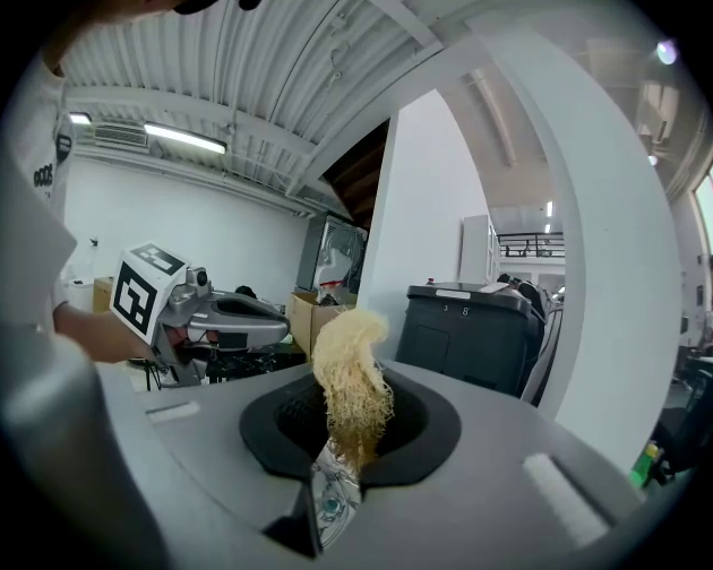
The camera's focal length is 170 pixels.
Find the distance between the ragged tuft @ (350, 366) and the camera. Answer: ~3.2 inches.
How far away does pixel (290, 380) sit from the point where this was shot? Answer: ~3.0 inches.
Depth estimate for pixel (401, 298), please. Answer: ~40.7 inches.
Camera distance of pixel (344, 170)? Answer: ~74.7 inches.
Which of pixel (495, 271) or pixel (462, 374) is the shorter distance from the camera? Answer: Pixel (462, 374).
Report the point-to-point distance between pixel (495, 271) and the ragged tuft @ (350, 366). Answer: ~89.7 inches.
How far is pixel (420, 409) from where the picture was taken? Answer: ~2.5 inches.
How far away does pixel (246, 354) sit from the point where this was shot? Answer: ~28.7 inches.
